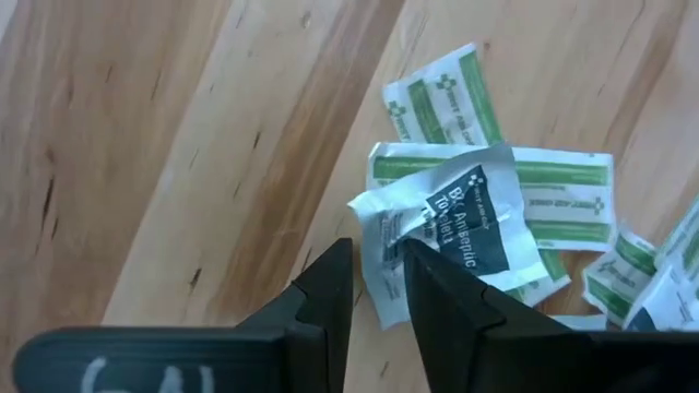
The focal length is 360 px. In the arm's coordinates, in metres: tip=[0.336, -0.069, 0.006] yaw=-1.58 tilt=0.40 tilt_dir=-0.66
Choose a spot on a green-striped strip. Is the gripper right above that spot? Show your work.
Green-striped strip: pixel (426, 115)
Spot straight below the gripper: (384, 261)
Error right in the image ~ 0.013 m
Error up in the image ~ 0.044 m
Image right, in the arm's axes = (cos(yaw), sin(yaw)) = (cos(-1.58), sin(-1.58)) = (-0.009, -1.000)
Image up, in the arm's axes = (-sin(yaw), cos(yaw)) = (1.000, -0.009)
Move = error right * image right + error up * image up = 0.013 * (-0.009, -1.000) + 0.044 * (1.000, -0.009) = (0.044, -0.013) m
Target = tip + move = (0.336, -0.069) + (0.044, -0.013) = (0.380, -0.082) m
Distance to move = sqrt(0.044**2 + (-0.013)**2) = 0.046 m
Lined up (within 0.02 m)? 0.046 >= 0.02, so no
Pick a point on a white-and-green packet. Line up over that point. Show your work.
White-and-green packet: pixel (566, 178)
Spot straight below the gripper: (384, 261)
Error right in the image ~ 0.062 m
Error up in the image ~ 0.026 m
Image right, in the arm's axes = (cos(yaw), sin(yaw)) = (cos(-1.58), sin(-1.58)) = (-0.009, -1.000)
Image up, in the arm's axes = (-sin(yaw), cos(yaw)) = (1.000, -0.009)
Move = error right * image right + error up * image up = 0.062 * (-0.009, -1.000) + 0.026 * (1.000, -0.009) = (0.025, -0.062) m
Target = tip + move = (0.336, -0.069) + (0.025, -0.062) = (0.361, -0.131) m
Distance to move = sqrt(0.025**2 + (-0.062)**2) = 0.067 m
Lined up before the move (within 0.02 m)? 0.067 >= 0.02, so no
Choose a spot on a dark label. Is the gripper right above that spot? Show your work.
Dark label: pixel (466, 229)
Spot straight below the gripper: (384, 261)
Error right in the image ~ 0.025 m
Error up in the image ~ 0.009 m
Image right, in the arm's axes = (cos(yaw), sin(yaw)) = (cos(-1.58), sin(-1.58)) = (-0.009, -1.000)
Image up, in the arm's axes = (-sin(yaw), cos(yaw)) = (1.000, -0.009)
Move = error right * image right + error up * image up = 0.025 * (-0.009, -1.000) + 0.009 * (1.000, -0.009) = (0.009, -0.025) m
Target = tip + move = (0.336, -0.069) + (0.009, -0.025) = (0.345, -0.094) m
Distance to move = sqrt(0.009**2 + (-0.025)**2) = 0.027 m
Lined up (within 0.02 m)? 0.027 >= 0.02, so no
